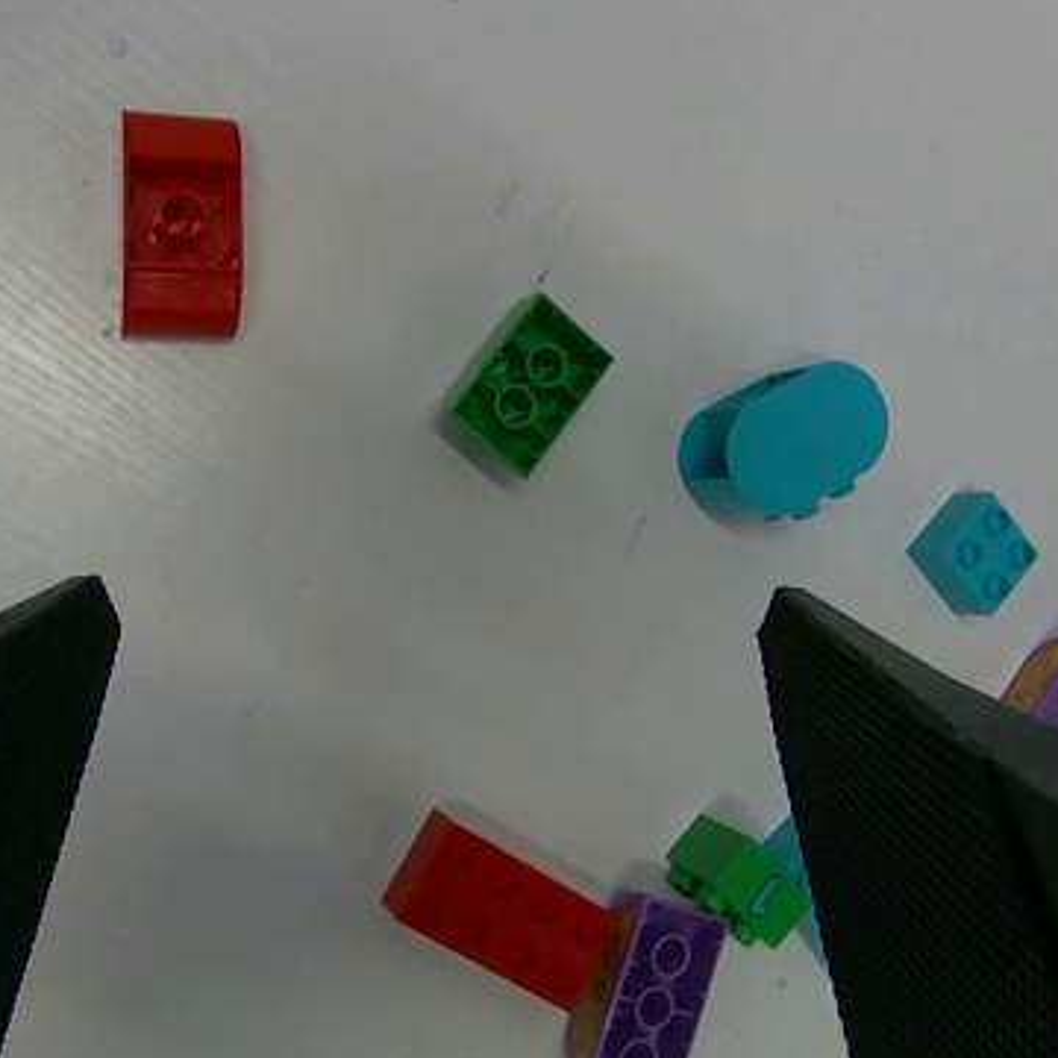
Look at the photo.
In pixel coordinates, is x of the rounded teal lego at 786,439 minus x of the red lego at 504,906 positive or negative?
Positive.

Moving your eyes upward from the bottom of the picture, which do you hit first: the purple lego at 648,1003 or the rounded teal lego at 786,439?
The purple lego.

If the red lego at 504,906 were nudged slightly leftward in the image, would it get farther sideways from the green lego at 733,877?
Yes.

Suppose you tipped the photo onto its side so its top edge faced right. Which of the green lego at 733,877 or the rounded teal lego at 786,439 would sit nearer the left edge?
The green lego.

